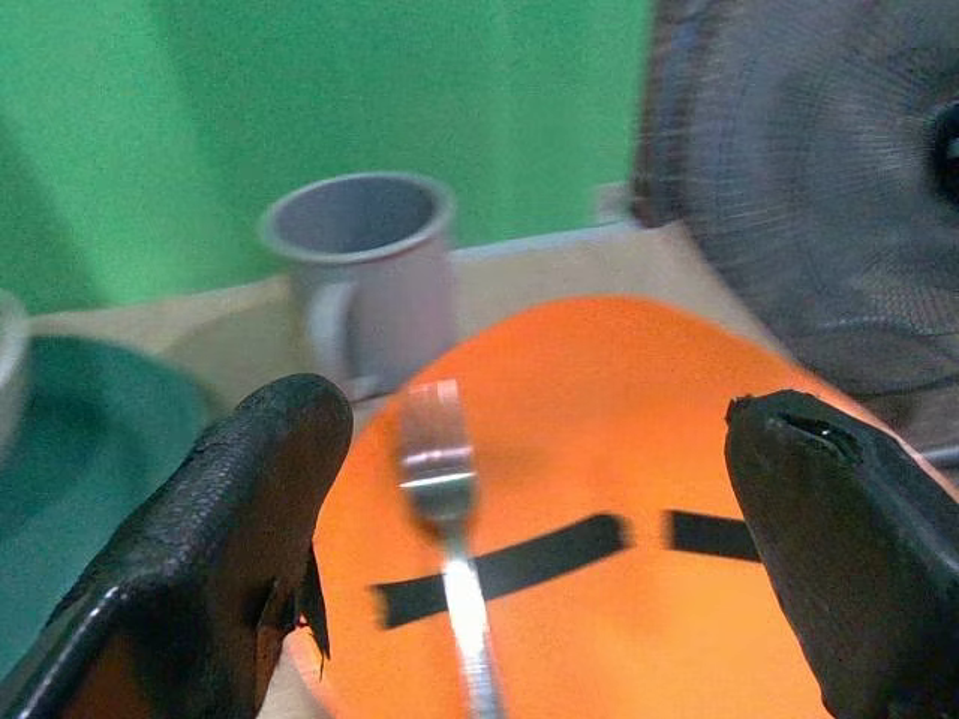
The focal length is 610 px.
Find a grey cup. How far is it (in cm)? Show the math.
Position in the image: (361, 238)
Edge pixels: (340, 177), (418, 368)
Span in pixels = √((418 - 340)² + (368 - 177)²) = 206 px
True span ≈ 10.3 cm
Distance from the camera = focal length · true span / span in pixels = 610 · 10.3 / 206 = 30.5 cm
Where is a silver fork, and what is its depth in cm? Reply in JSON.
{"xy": [435, 442], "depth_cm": 25.3}
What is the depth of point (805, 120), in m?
0.430
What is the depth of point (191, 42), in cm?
29.1
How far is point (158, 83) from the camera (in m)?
0.298
